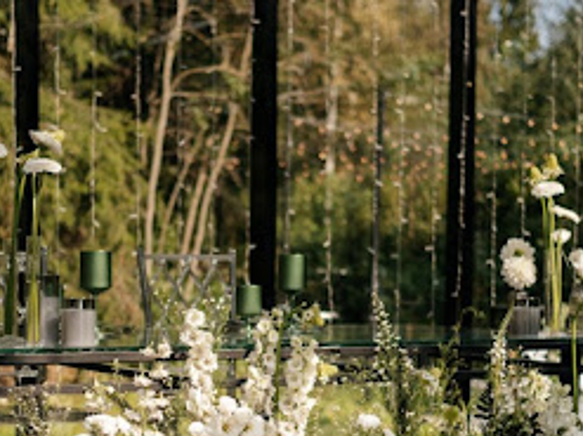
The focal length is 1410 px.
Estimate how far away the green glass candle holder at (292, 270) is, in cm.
387.9
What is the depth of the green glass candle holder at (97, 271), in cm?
339.6
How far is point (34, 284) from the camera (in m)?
3.30
